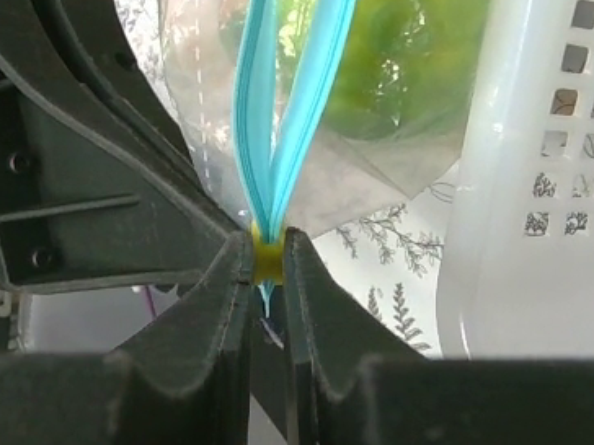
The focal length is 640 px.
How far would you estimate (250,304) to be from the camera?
106 mm

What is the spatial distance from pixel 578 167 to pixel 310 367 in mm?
118

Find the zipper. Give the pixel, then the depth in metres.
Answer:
(271,209), 0.141 metres

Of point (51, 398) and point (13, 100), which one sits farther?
point (13, 100)

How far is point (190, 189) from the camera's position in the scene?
0.530 ft

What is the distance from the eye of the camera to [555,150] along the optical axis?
0.16 metres

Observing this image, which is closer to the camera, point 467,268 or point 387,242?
point 467,268

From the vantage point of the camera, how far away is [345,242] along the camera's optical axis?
356mm

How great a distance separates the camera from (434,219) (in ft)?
1.00

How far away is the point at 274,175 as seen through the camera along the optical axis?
0.460ft

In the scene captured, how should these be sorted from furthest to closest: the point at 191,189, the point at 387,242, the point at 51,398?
the point at 387,242, the point at 191,189, the point at 51,398

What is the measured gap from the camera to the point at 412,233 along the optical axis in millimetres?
317

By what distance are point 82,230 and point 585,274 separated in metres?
0.14

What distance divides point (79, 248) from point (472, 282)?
4.33 inches

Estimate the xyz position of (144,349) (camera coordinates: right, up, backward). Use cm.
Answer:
(-1.9, -1.6, -8.2)

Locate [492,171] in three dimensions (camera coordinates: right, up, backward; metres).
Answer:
(0.048, 0.013, -0.158)

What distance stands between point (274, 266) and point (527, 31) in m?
0.08

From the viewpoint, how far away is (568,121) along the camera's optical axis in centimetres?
15.8
